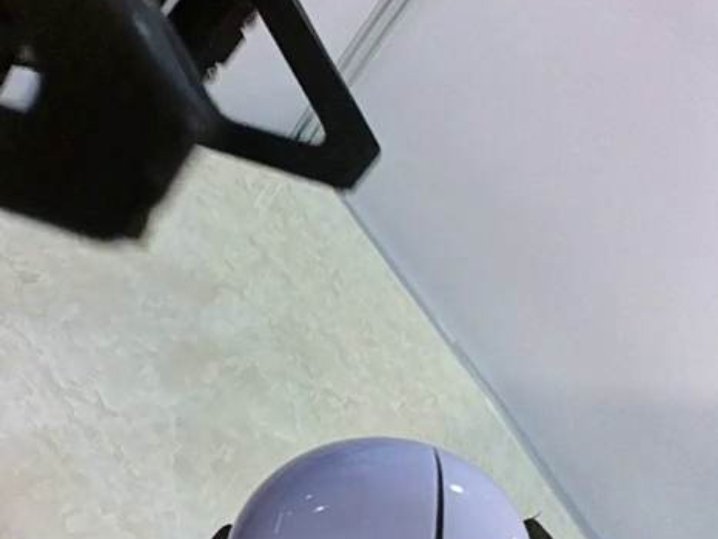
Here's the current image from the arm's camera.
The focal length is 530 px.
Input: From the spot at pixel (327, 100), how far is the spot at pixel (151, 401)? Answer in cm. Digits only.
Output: 35.1
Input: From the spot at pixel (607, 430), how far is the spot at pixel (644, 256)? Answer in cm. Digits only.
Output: 22.2
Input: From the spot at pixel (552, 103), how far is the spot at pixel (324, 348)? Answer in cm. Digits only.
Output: 39.5
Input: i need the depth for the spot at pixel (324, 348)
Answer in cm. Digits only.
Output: 55.6
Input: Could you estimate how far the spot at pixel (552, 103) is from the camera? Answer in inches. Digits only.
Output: 23.1
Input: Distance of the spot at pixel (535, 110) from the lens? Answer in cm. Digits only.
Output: 60.3
